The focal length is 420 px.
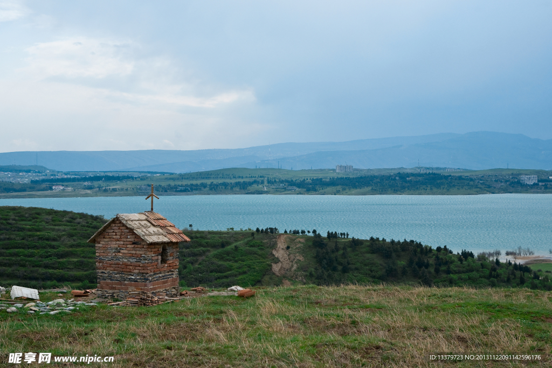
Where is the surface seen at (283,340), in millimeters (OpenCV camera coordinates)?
(182, 3646, 9680)

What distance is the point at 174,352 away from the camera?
28.4 ft

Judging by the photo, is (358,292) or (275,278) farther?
(275,278)

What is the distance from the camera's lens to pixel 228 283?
41.1 meters

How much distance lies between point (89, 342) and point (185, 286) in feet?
87.0

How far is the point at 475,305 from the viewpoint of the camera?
1457 centimetres

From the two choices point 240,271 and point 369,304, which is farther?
point 240,271

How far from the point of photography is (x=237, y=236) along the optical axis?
59.7m

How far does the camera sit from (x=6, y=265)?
38062 millimetres

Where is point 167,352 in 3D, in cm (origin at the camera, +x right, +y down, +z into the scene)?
(-226, 353, 870)

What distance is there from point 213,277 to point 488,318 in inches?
1363

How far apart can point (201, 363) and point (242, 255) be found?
142ft

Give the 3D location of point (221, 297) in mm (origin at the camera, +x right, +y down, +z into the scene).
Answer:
(-2258, 4671, 17188)

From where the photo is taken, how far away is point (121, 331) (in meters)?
10.8

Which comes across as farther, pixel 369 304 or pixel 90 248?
pixel 90 248

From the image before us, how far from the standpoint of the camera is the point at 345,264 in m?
49.0

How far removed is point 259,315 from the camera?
42.0 feet

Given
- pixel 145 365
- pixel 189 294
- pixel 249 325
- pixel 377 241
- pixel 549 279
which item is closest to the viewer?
pixel 145 365

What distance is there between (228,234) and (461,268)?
31.0 m

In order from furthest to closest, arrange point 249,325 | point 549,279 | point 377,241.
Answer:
1. point 377,241
2. point 549,279
3. point 249,325

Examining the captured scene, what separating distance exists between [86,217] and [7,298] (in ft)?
154

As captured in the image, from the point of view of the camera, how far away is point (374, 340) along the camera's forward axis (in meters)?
9.66

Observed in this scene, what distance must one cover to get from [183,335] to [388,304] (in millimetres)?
8208
